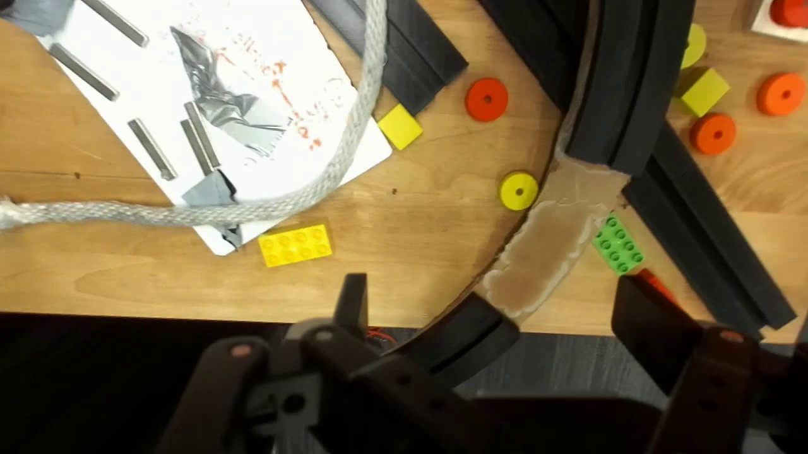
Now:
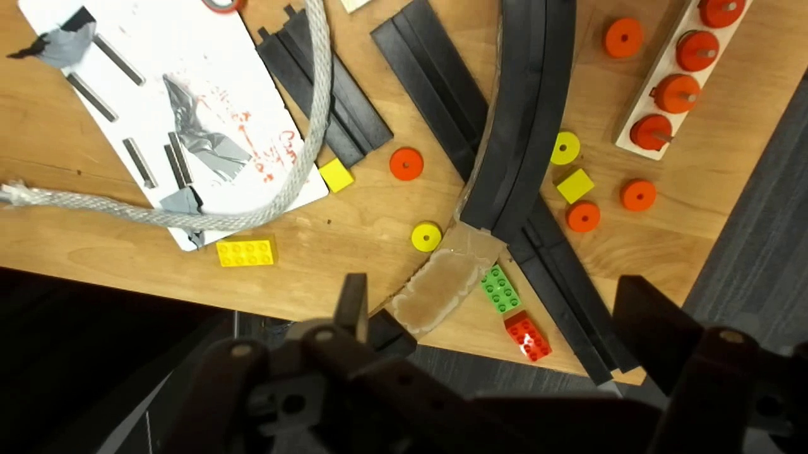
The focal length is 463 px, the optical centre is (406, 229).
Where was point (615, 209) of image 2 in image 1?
[750, 119]
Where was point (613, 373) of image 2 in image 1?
[763, 332]
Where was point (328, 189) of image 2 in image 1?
[391, 147]
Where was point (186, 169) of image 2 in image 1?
[211, 149]
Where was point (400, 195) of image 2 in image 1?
[481, 142]
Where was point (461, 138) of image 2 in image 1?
[554, 52]
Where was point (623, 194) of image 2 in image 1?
[763, 96]
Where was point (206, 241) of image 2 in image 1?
[244, 238]
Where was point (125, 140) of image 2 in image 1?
[131, 122]
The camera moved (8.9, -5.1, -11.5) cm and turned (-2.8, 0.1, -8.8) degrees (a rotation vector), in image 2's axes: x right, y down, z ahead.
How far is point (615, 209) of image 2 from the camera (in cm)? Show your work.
Same point in image 1: (750, 119)
Lens distortion: small
With the camera's turn undone = (750, 119) rotated by (2.8, -0.1, 8.8) degrees = (767, 150)
Shift in x = 767 − 615 = 152 px
Pixels from centre = 767 − 406 = 361 px
Depth = (focal length × move right − pixels from centre × move ahead) ÷ shift = (463 × 8.9 − 361 × (-11.5)) ÷ 152 = (4120.7 − (-4151.5)) ÷ 152 = 8272.2 ÷ 152 = 54.4 cm
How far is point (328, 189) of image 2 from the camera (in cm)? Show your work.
Same point in image 1: (391, 147)
Lens distortion: small
With the camera's turn undone = (391, 147) rotated by (2.8, -0.1, 8.8) degrees = (405, 122)
Shift in x = 405 − 328 = 77 px
Pixels from centre = 405 − 406 = -1 px
Depth = (focal length × move right − pixels from centre × move ahead) ÷ shift = (463 × 8.9 − (-1) × (-11.5)) ÷ 77 = (4120.7 − 11.5) ÷ 77 = 4109.2 ÷ 77 = 53.4 cm
